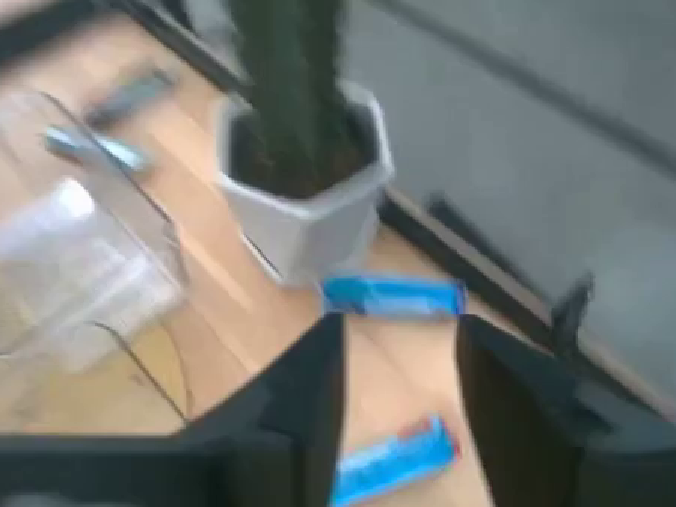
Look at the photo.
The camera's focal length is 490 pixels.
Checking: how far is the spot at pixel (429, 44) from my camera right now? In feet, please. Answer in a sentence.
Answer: It's about 6.4 ft away.
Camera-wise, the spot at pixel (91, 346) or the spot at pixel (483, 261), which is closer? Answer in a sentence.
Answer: It looks like the spot at pixel (91, 346) is nearer.
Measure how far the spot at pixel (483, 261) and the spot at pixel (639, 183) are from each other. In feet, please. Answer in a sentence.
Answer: I'd say 4.8 ft.
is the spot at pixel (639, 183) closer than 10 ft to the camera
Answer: yep
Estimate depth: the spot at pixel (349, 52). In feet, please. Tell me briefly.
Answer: Approximately 6.4 ft.
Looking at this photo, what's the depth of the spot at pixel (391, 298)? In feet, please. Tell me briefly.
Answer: Somewhere near 1.4 ft.
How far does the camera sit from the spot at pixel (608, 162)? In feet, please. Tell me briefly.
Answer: About 5.4 ft.
